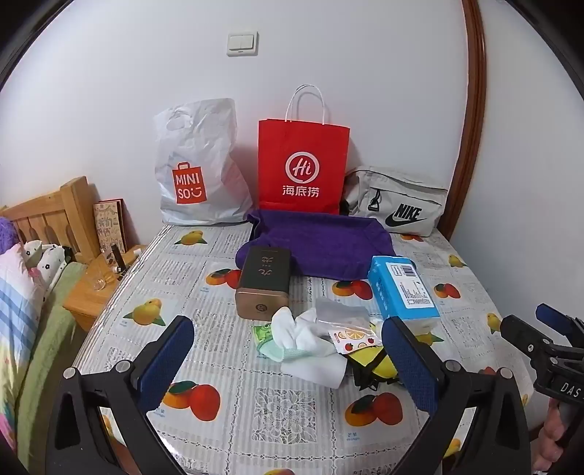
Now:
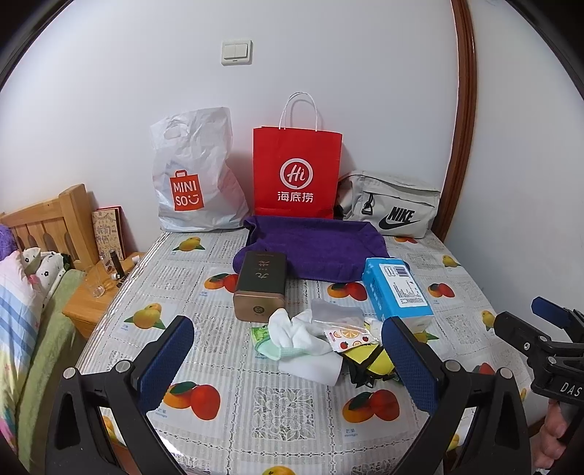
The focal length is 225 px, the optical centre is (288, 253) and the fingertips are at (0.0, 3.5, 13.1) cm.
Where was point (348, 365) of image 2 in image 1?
[352, 367]
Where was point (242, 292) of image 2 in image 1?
[244, 289]
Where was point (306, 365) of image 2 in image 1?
[309, 367]
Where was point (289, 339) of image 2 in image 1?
[293, 340]
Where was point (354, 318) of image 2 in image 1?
[359, 318]
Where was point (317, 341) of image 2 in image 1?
[321, 342]
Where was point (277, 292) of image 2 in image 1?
[280, 290]
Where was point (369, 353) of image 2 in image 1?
[374, 355]
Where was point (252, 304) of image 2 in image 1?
[255, 302]
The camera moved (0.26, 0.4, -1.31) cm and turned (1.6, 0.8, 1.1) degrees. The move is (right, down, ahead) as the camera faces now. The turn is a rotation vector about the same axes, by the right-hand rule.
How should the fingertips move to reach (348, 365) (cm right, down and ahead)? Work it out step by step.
Match in image 1: (352, 367)
Lens distortion: too large to triangulate
Estimated depth ≈ 27.5 cm
Right of the camera ≈ 8.2 cm
Down from the camera ≈ 15.4 cm
From the fingertips = (right, down, depth) − fingertips = (8.2, 15.4, 27.5) − (0.0, 3.5, 13.1) = (8.2, 11.9, 14.4) cm
Would closing now pinch that exact spot? no
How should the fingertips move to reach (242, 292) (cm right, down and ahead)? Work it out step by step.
Match in image 1: (244, 289)
Lens distortion: small
With the camera's turn undone = (244, 289) rotated by (-1.6, -0.8, -1.1) degrees = (241, 296)
Parallax in y = 296 − 292 = 4 px, too small to triangulate
Estimated depth ≈ 33.1 cm
Right of the camera ≈ -7.0 cm
Down from the camera ≈ 5.8 cm
From the fingertips = (right, down, depth) − fingertips = (-7.0, 5.8, 33.1) − (0.0, 3.5, 13.1) = (-7.0, 2.3, 20.0) cm
Would closing now pinch that exact spot? no
